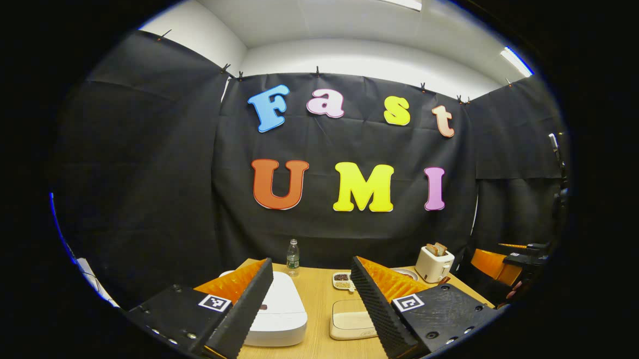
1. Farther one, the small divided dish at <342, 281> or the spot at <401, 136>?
The spot at <401, 136>.
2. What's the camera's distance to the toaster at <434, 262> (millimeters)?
522 millimeters.
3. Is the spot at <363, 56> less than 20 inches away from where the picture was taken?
Nope.
